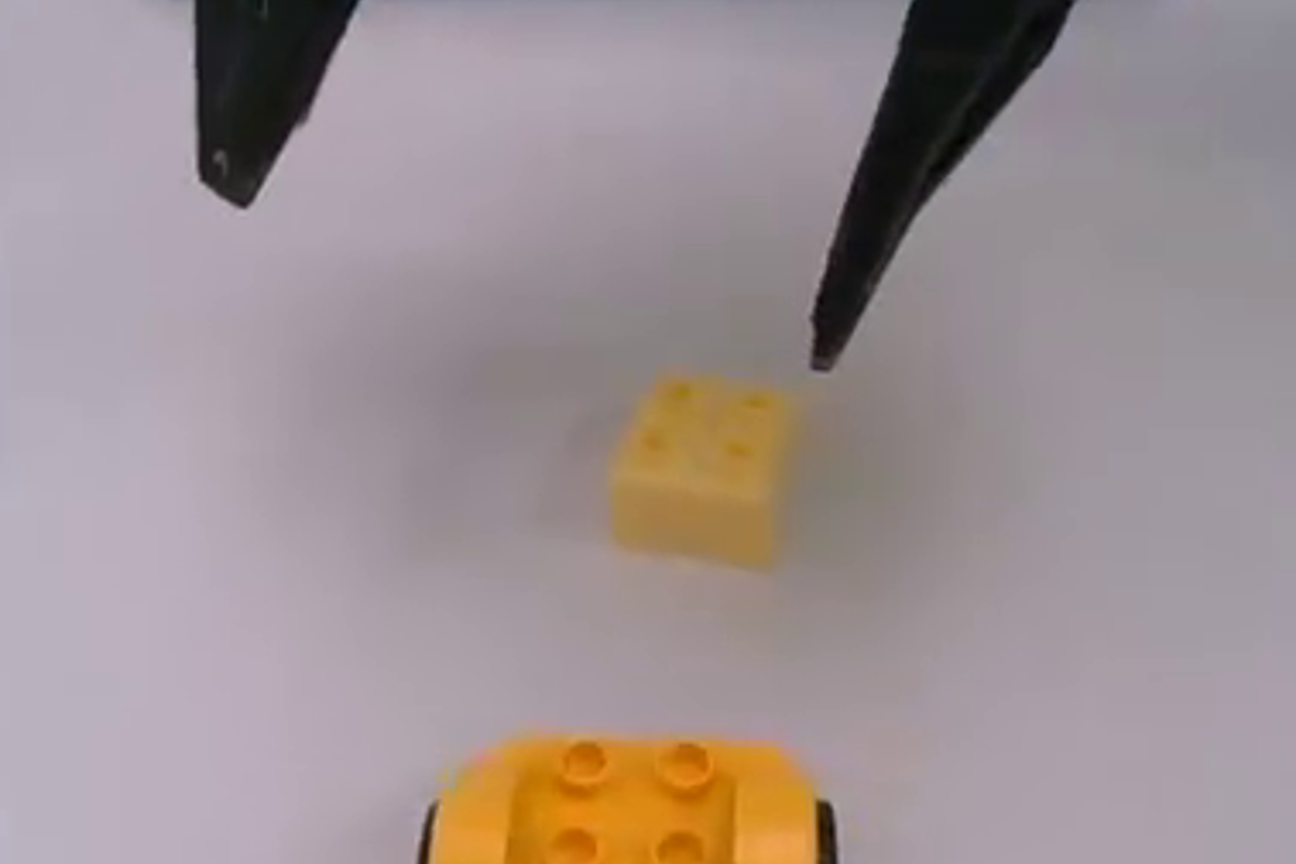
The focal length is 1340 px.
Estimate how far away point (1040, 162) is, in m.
0.368
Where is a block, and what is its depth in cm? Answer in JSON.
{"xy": [701, 461], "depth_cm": 26.1}
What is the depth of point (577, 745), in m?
0.211
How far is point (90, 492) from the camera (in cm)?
29.9
